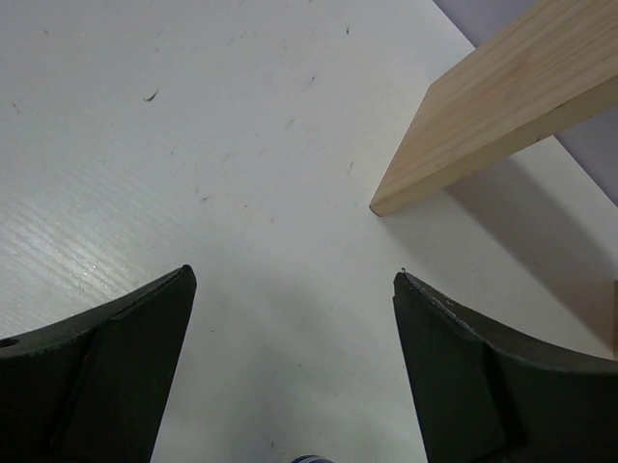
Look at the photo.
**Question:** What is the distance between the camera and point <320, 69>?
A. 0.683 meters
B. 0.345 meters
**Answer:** B

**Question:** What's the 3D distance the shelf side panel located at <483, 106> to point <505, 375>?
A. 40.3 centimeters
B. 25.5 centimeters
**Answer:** B

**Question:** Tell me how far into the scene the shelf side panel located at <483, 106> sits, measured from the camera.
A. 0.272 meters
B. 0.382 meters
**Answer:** A

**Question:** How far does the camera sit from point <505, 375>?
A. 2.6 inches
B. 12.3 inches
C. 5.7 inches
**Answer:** A

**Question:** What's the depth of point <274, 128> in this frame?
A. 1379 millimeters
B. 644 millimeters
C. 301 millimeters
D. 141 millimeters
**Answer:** C

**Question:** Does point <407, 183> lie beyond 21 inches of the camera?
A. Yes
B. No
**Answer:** B

